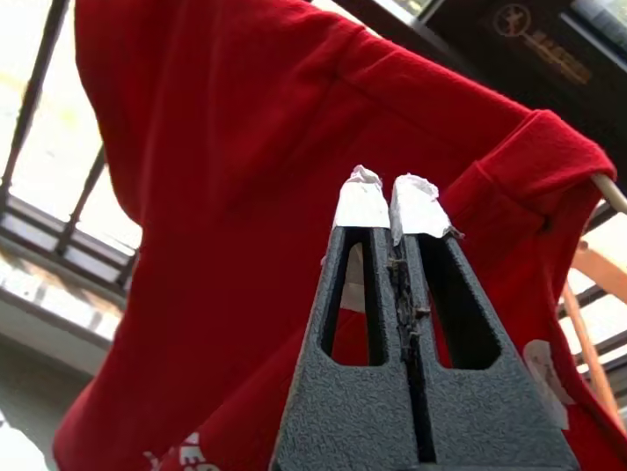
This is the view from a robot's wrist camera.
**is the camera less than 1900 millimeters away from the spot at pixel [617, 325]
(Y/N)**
Y

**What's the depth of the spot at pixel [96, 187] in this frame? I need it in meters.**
Approx. 1.009 meters

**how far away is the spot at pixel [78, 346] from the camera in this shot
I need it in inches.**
Approx. 45.9 inches

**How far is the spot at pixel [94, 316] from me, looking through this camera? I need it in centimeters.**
Approx. 112.2 centimeters

